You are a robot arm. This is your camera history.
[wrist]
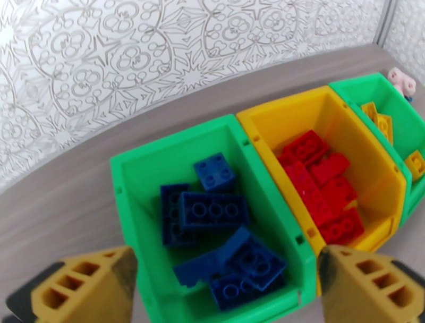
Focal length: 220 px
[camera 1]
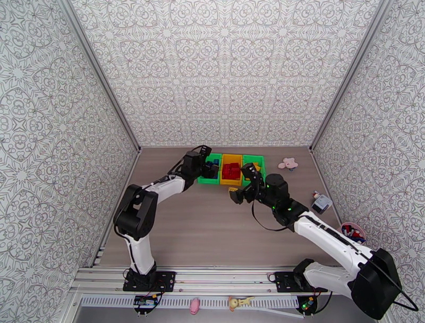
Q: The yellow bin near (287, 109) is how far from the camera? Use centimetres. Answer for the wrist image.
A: 21.1 cm
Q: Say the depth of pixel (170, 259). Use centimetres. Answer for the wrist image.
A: 19.5 cm
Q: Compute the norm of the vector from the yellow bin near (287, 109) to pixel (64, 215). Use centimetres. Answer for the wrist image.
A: 30.4 cm
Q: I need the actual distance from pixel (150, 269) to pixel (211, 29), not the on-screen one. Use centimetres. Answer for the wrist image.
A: 31.4 cm
